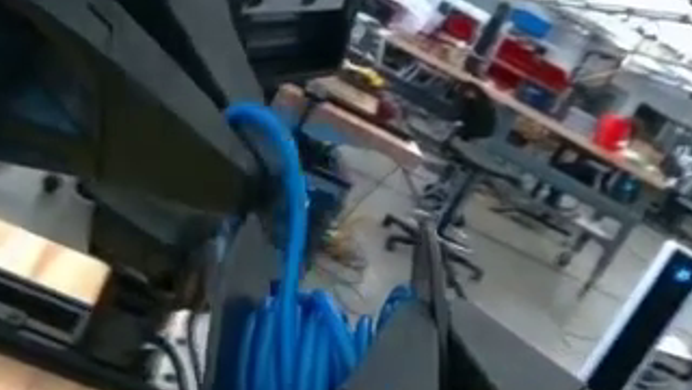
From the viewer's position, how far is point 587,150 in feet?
15.289

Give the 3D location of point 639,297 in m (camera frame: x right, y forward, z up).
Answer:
(0.958, 2.234, -0.335)

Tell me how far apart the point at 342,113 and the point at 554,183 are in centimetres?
307.6

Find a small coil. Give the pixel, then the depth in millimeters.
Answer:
(256,339), 115 millimeters

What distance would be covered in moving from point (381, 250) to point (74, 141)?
349.3 centimetres

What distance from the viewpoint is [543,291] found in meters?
4.329

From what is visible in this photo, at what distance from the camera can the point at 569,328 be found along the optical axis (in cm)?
387.7

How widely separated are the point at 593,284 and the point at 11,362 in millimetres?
4851

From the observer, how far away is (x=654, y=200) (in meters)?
4.782

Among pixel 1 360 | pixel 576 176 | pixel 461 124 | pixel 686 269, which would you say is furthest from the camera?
pixel 576 176

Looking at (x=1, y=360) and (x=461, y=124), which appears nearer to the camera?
(x=1, y=360)

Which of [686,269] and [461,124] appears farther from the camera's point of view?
[461,124]

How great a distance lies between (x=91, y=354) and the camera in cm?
51.3

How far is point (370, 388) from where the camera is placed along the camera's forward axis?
0.073m

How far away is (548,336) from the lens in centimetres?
359.7

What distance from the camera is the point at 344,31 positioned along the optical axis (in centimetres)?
23.4

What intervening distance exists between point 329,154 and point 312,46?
2318 mm

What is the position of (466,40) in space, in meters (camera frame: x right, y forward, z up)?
(0.872, 5.035, 1.115)
